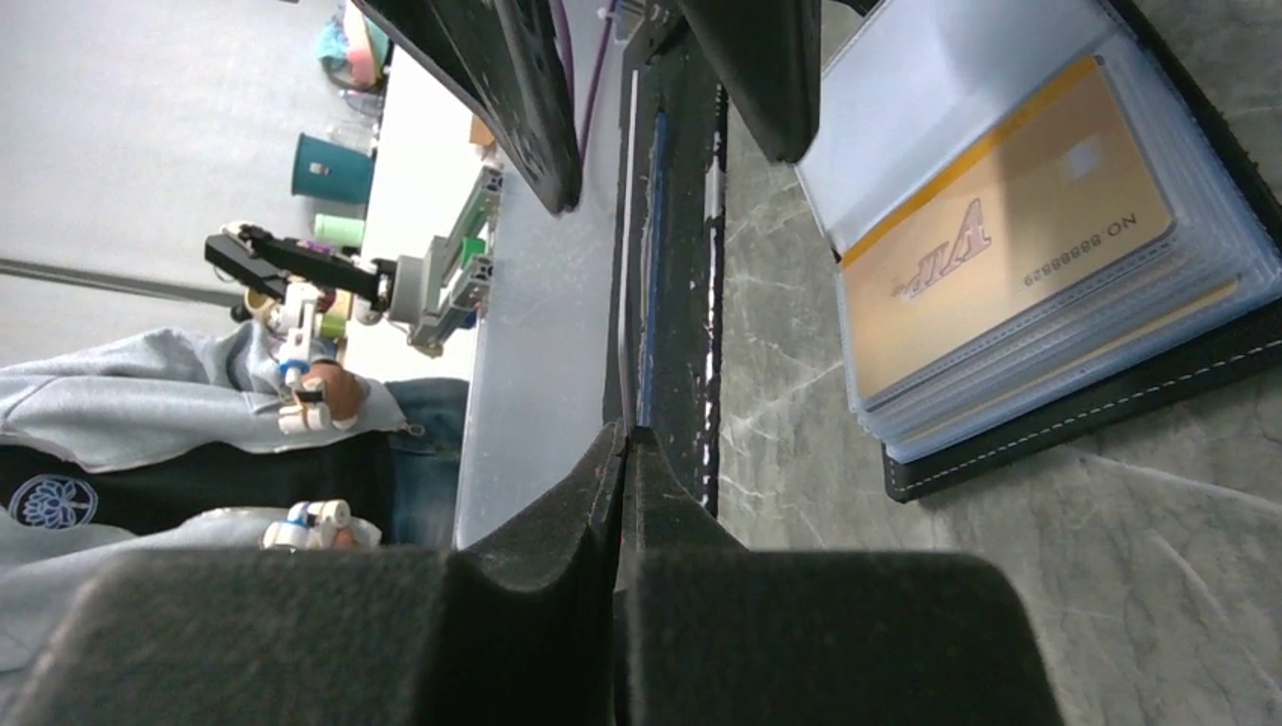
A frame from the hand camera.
The orange-yellow credit card seen at (1043, 204) has a depth from the camera of 149 millimeters.
Measured along its longest side, the orange-yellow credit card seen at (1043, 204) is about 85 millimeters.
